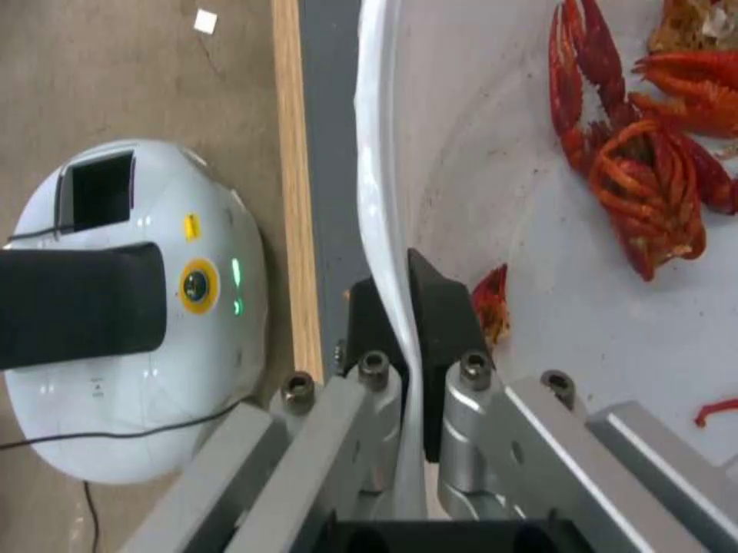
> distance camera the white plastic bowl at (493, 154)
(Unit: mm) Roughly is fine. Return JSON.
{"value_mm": 175}
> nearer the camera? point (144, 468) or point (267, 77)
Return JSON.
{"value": "point (144, 468)"}
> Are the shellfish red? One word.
Yes
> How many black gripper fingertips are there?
Two
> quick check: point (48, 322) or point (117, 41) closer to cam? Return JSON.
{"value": "point (48, 322)"}
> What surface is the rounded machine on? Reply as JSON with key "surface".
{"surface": "brown floor"}
